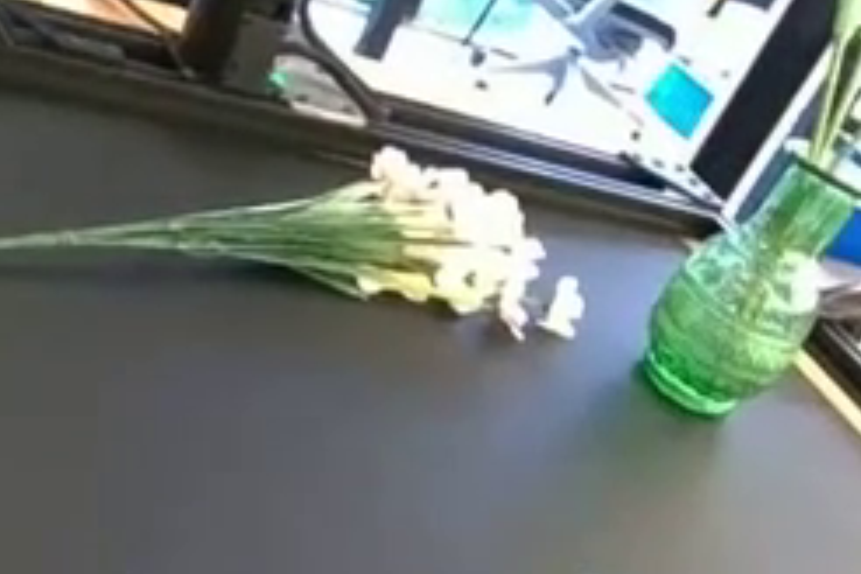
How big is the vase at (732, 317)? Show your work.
Real size ≈ 13.3 cm
Endpoints: (680, 408), (820, 169)
Apparent size = √((820 − 680)² + (408 − 169)²) = 277 px
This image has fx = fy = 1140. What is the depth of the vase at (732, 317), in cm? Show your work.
Distance = focal length × real size / apparent size = 1140 × 13.3 / 277 = 54.7 cm
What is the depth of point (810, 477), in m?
0.593
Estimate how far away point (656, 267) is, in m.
0.748
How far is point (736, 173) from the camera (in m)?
2.624
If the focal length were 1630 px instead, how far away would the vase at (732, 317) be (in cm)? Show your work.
Distance = focal length × real size / apparent size = 1630 × 13.3 / 277 = 78.3 cm
